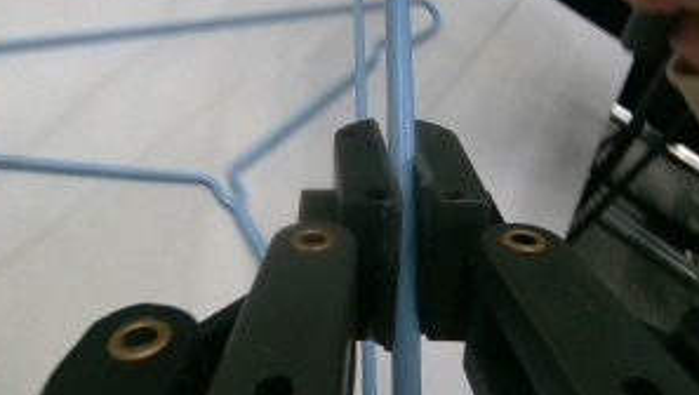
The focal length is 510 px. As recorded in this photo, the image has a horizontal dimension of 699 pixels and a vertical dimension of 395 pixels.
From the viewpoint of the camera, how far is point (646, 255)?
1.224 metres

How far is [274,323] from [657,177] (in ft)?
5.172

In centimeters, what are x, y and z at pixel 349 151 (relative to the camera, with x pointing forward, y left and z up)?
(10.8, 0.0, 1.0)

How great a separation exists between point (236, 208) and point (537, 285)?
187 mm

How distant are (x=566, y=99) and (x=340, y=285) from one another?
0.343 metres

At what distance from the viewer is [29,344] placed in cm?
18.4

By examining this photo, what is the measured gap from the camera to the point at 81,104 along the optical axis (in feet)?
0.797

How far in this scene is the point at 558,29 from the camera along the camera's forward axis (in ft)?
1.353

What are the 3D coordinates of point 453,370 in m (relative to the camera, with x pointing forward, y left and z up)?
(0.230, -0.047, -0.079)

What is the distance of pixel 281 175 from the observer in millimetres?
257

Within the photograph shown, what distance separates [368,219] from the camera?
3.43 inches

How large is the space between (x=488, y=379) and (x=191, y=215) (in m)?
0.179

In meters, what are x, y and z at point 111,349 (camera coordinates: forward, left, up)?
(0.061, 0.029, -0.018)

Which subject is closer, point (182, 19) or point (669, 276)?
point (182, 19)

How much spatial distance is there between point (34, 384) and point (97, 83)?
5.63 inches

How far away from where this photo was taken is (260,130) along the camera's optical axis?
26.8cm

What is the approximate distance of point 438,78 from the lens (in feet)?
1.098

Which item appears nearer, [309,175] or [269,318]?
[269,318]

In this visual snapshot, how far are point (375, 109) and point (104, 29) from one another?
15.2 cm

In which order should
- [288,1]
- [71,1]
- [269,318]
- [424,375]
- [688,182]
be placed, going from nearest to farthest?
[269,318]
[424,375]
[71,1]
[288,1]
[688,182]

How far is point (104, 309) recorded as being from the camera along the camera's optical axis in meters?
0.198

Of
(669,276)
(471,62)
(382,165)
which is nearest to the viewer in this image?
(382,165)
